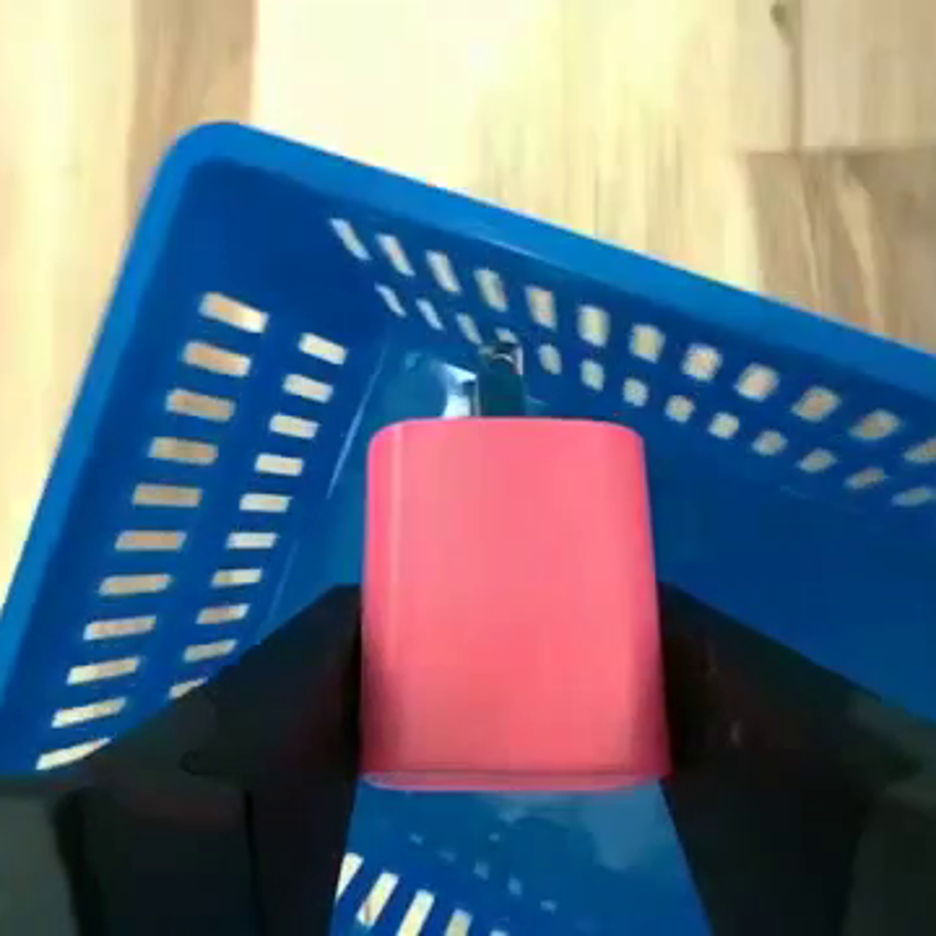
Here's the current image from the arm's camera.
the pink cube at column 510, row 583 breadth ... 31 millimeters
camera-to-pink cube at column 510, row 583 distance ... 89 millimeters
